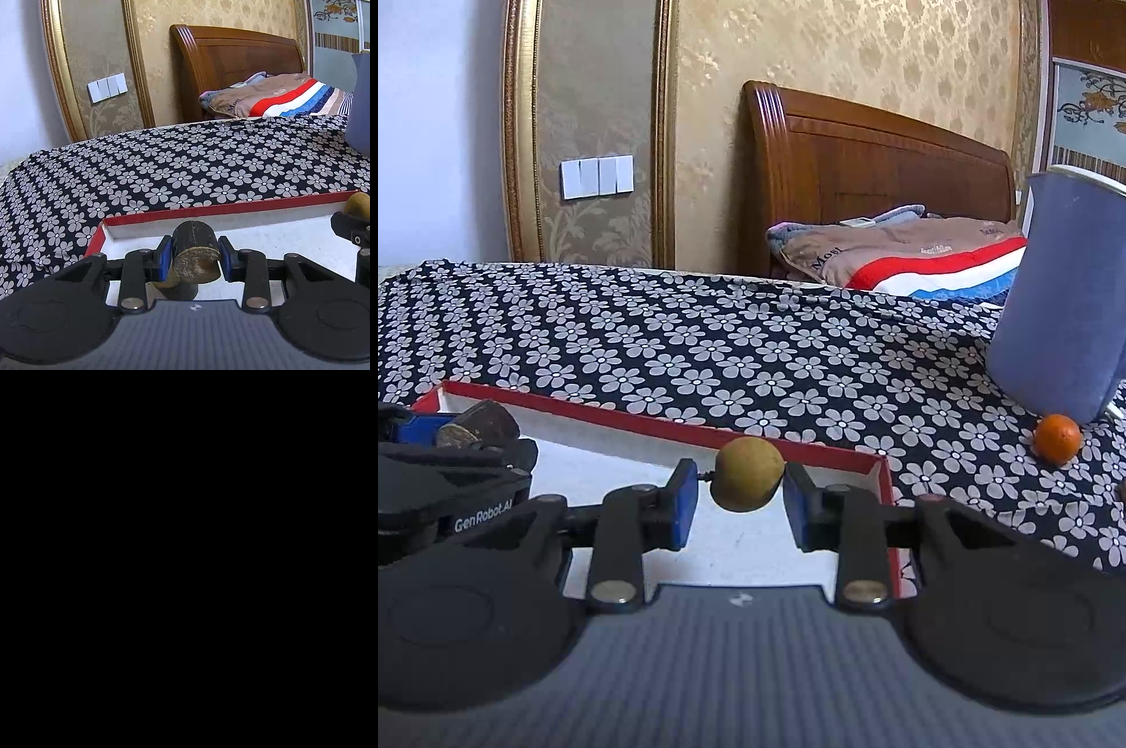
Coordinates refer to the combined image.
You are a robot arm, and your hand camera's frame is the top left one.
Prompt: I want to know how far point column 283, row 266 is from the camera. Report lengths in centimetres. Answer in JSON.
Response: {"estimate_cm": 8.6}

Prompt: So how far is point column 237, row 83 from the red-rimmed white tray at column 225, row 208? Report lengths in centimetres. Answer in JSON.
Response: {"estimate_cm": 121.5}

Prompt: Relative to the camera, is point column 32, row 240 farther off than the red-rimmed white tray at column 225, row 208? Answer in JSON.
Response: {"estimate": true}

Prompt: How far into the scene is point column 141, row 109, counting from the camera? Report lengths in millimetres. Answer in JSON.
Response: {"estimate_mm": 976}

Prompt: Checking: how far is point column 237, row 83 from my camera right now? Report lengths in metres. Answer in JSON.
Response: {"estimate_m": 1.203}

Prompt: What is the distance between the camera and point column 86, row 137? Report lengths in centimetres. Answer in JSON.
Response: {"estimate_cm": 82.5}

